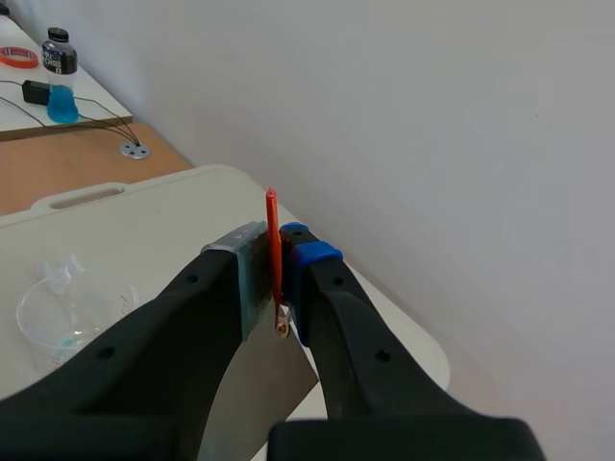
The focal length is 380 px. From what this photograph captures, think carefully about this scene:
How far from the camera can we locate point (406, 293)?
2.445 ft

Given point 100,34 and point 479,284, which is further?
point 100,34

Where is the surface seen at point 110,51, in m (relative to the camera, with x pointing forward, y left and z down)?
(1.066, 0.581, -0.509)

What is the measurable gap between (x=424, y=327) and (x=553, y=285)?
0.25 meters

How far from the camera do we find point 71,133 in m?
0.94

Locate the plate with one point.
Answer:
(258, 383)

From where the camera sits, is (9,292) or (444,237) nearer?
(9,292)

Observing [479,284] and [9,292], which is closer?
[9,292]

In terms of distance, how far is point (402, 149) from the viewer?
25.58 inches

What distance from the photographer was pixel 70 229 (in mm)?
487

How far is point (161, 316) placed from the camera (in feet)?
0.24

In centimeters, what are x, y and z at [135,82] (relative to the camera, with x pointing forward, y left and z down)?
(104.8, 50.2, -41.2)

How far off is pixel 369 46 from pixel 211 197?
0.36 m

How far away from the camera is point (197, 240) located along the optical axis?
55.4cm

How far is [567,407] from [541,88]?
0.52m

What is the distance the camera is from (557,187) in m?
0.53

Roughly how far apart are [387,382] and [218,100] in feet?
2.98

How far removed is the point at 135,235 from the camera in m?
0.52

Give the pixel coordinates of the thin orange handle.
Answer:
[274, 253]
